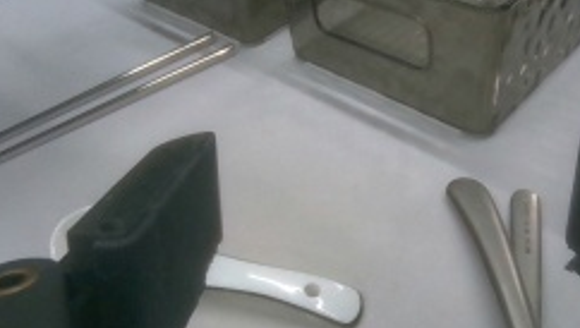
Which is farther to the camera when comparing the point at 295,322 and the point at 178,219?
the point at 295,322

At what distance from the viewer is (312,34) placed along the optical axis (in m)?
0.322

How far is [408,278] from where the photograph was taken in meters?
0.217

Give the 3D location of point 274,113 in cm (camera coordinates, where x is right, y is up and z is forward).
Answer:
(-0.8, 3.0, 31.3)

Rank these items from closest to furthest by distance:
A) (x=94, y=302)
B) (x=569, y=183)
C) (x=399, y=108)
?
(x=94, y=302) < (x=569, y=183) < (x=399, y=108)

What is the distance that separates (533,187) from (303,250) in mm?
112

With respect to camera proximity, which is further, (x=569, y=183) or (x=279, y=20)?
(x=279, y=20)

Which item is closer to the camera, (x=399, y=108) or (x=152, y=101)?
(x=399, y=108)

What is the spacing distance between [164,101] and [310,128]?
0.104m

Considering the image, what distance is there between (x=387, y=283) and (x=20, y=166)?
22.4cm

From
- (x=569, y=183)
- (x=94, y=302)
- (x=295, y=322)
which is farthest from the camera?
(x=569, y=183)

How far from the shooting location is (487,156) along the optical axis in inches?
10.12

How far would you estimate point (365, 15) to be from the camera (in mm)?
278

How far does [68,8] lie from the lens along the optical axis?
465 millimetres

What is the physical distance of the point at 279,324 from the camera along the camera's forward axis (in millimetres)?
214

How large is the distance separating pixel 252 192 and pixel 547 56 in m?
0.179

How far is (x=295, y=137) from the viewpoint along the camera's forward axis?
0.294 m

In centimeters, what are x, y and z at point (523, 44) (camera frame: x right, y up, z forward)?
(11.7, 6.0, 24.6)

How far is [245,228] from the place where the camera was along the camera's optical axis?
0.253m

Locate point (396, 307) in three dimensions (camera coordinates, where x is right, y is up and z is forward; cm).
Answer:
(4.3, -5.7, 20.9)

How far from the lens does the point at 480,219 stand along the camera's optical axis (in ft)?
0.736

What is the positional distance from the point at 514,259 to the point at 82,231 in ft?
0.605

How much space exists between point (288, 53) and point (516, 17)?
0.553 feet
